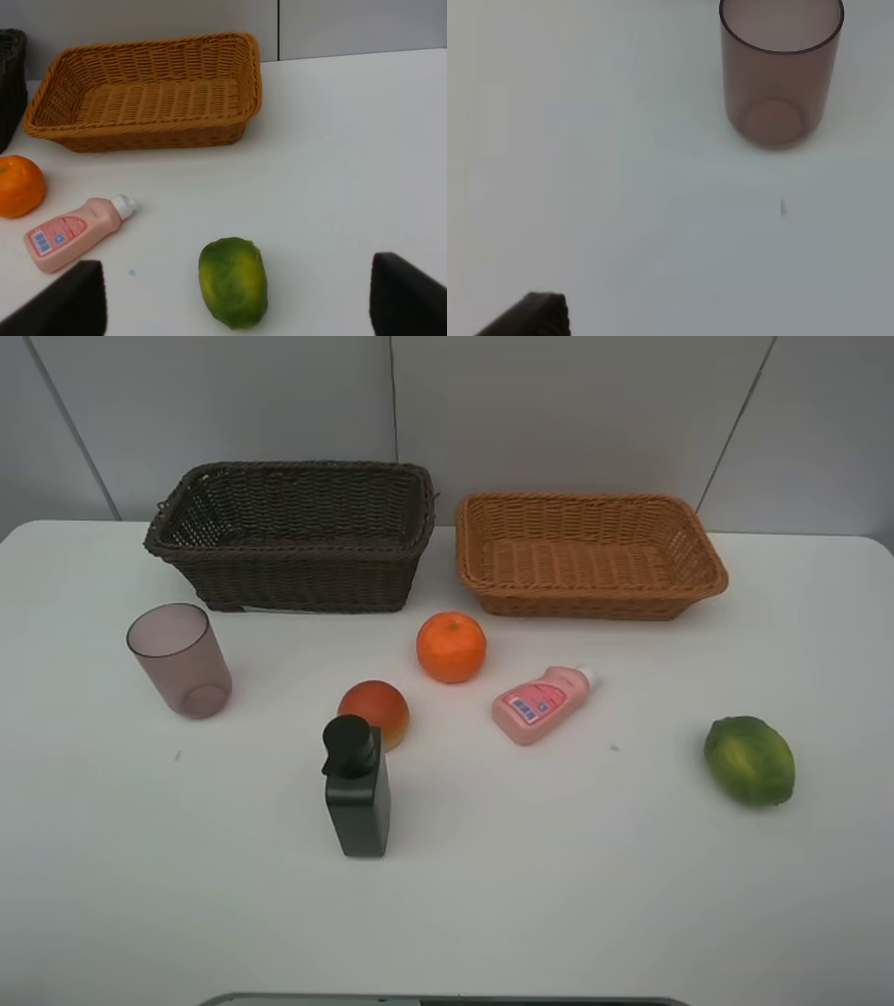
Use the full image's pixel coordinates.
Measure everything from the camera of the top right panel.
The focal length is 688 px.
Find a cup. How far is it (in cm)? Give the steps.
Pixel: (780, 56)
Endpoints: (721, 46), (832, 71)
Size in pixels = √((832 - 721)² + (71 - 46)²) = 114 px
Actual size ≈ 6.4 cm
Depth = focal length · actual size / size in pixels = 688 · 6.4 / 114 = 38.6 cm
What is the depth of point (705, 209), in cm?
40.6
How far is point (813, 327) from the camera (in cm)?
36.5
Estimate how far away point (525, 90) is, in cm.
45.5
